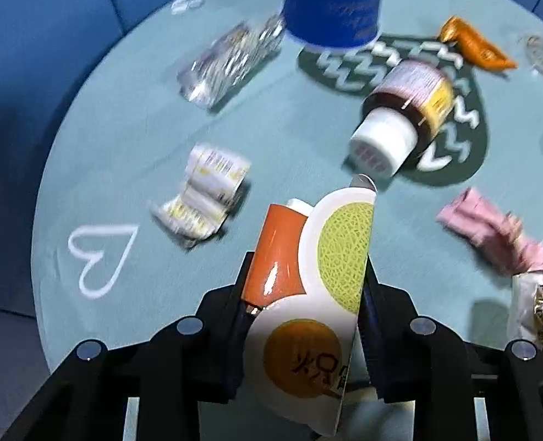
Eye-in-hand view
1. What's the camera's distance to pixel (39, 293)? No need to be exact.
Approx. 17 centimeters
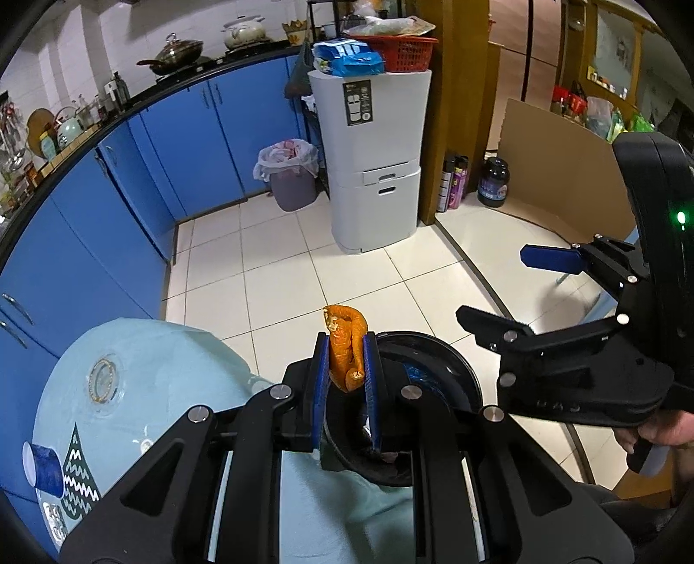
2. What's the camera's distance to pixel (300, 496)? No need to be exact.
Approx. 15 centimeters
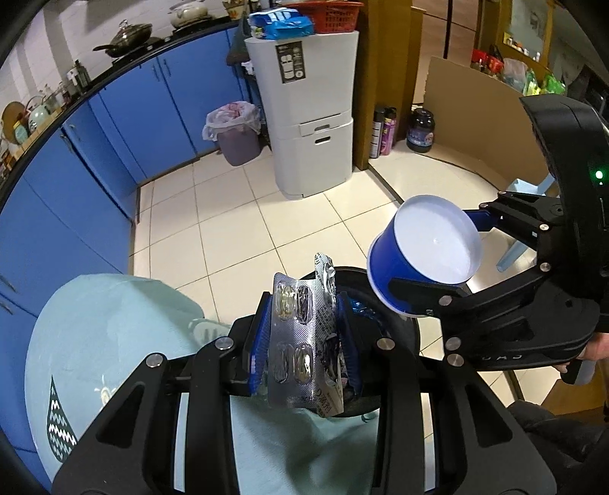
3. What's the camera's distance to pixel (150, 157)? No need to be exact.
Approx. 114 centimeters
